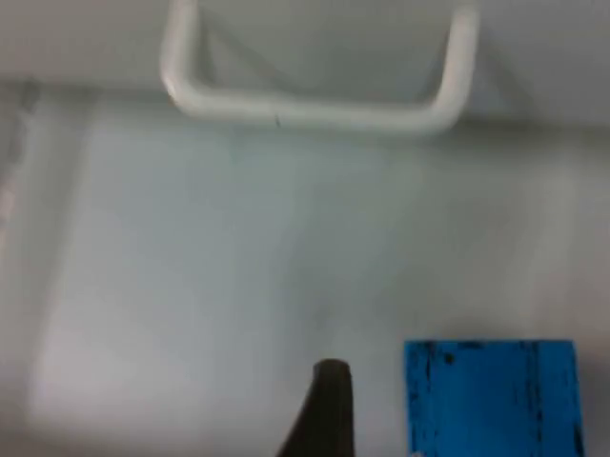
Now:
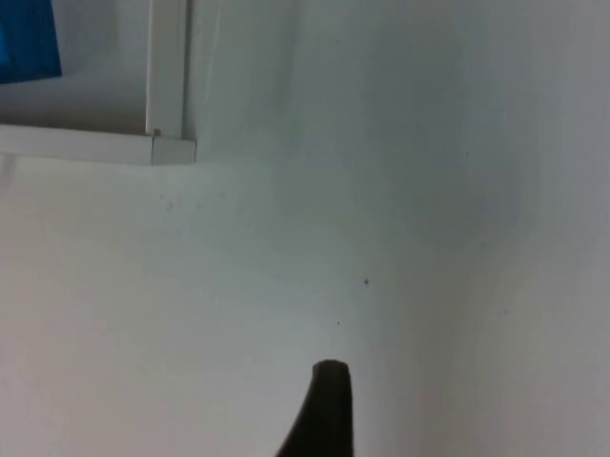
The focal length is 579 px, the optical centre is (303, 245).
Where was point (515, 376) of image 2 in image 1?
out of view
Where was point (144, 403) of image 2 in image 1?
out of view
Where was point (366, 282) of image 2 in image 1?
out of view
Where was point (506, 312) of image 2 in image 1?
out of view
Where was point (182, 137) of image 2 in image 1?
out of view
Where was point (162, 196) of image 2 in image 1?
out of view
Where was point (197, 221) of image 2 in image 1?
out of view
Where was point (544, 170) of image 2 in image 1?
out of view
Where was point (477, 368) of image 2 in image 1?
out of view
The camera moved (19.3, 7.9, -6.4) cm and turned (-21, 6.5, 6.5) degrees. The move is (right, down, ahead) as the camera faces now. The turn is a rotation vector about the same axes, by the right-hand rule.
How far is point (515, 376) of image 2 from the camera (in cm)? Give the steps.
Match in image 1: out of view, so can't triangulate
Estimated depth ≈ 31.3 cm
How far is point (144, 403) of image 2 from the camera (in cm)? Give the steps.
Match in image 1: out of view, so can't triangulate
Estimated depth ≈ 32.3 cm
